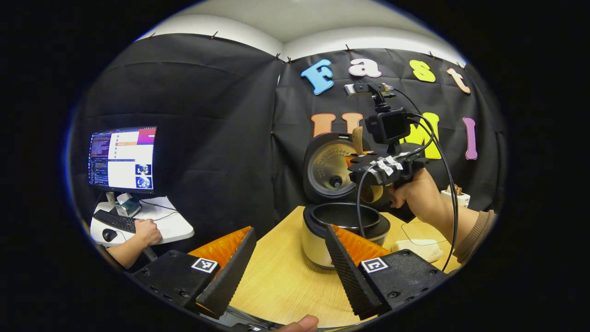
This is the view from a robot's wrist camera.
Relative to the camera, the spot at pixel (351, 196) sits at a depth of 0.457 m.
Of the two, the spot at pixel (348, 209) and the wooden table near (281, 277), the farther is the spot at pixel (348, 209).
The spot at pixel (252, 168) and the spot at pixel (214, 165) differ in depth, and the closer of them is the spot at pixel (214, 165).
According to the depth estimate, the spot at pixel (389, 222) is 0.288 m from the camera.
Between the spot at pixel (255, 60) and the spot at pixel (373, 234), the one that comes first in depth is the spot at pixel (373, 234).
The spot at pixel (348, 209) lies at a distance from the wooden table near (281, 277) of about 0.295 m.
